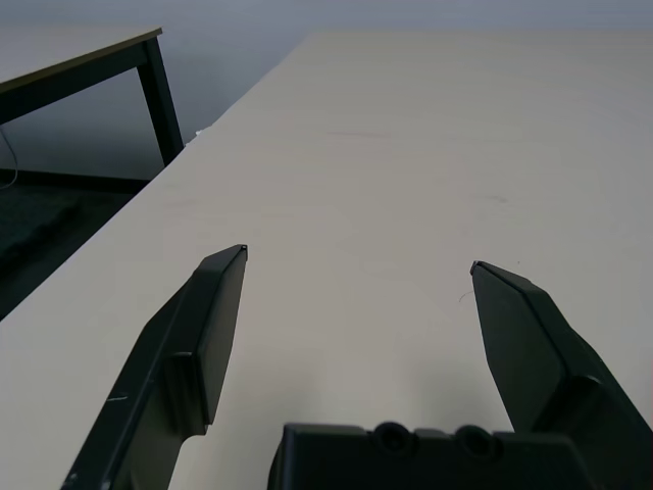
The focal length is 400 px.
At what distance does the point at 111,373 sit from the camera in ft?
0.56

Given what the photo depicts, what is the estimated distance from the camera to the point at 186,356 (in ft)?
0.25

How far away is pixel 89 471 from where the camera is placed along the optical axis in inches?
2.23

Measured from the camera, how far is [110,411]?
6.5 cm

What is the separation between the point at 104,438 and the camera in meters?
0.06
